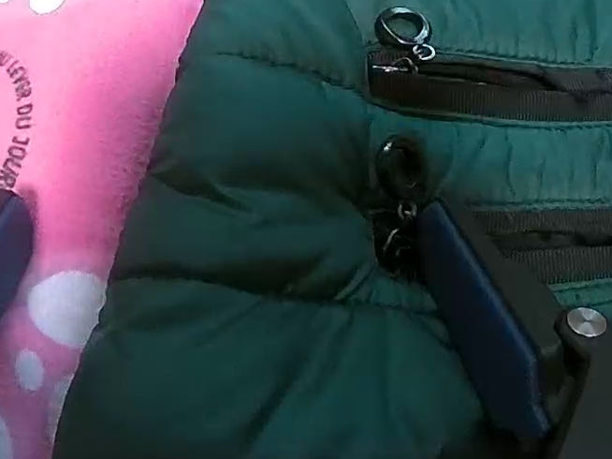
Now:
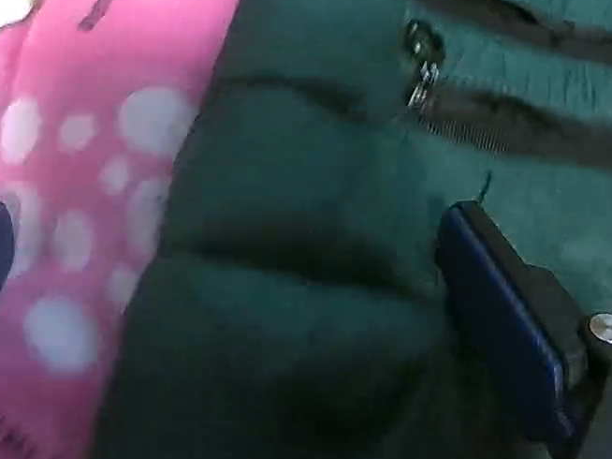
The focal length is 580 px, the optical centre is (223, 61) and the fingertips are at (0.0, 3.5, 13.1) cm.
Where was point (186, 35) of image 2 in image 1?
[98, 188]
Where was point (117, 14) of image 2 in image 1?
[23, 170]
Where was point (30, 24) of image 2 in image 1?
out of view
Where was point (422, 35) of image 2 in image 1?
[395, 160]
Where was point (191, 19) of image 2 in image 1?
[104, 166]
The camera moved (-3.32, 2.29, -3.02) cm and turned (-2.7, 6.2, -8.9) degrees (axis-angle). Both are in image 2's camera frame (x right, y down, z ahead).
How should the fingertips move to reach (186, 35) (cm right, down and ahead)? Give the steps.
Match in image 1: (98, 188)
Lens distortion: small
Corrected for the turn = (98, 188) rotated by (2.7, -6.2, 8.9) degrees = (15, 137)
Shift in x = 15 - 186 = -171 px
Pixels from centre = 15 - 223 = -208 px
Depth = (focal length * move right - pixels from centre * move ahead) / shift = (580 * (-3.32) - (-208) * (-3.02)) / (-171) = (-1925.6 - 628.16) / (-171) = -2553.76 / (-171) = 14.9 cm
Right of the camera = (x - centre x) * depth / focal length = (186 - 223) * 14.9 / 580 = -1.0 cm
Down from the camera = (y - centre y) * depth / focal length = (35 - 61) * 14.9 / 580 = -0.7 cm
Offset = (right, down, depth) - fingertips = (-1.0, -0.7, 14.9) - (0.0, 3.5, 13.1) = (-1.0, -4.2, 1.8) cm
Between the fingers? no
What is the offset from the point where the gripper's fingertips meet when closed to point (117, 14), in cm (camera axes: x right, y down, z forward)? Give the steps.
Match in image 1: (23, 170)
Lens distortion: noticeable, but triangulation still works here
Corrected for the turn = (23, 170) rotated by (2.7, -6.2, 8.9) degrees = (-62, 108)
Shift in x = -62 - 117 = -179 px
Pixels from centre = -62 - 223 = -285 px
Depth = (focal length * move right - pixels from centre * move ahead) / shift = (580 * (-3.32) - (-285) * (-3.02)) / (-179) = (-1925.6 - 860.7) / (-179) = -2786.3 / (-179) = 15.6 cm
Right of the camera = (x - centre x) * depth / focal length = (117 - 223) * 15.6 / 580 = -2.9 cm
Down from the camera = (y - centre y) * depth / focal length = (14 - 61) * 15.6 / 580 = -1.3 cm
Offset = (right, down, depth) - fingertips = (-2.9, -1.3, 15.6) - (0.0, 3.5, 13.1) = (-2.9, -4.8, 2.5) cm
Between the fingers? no
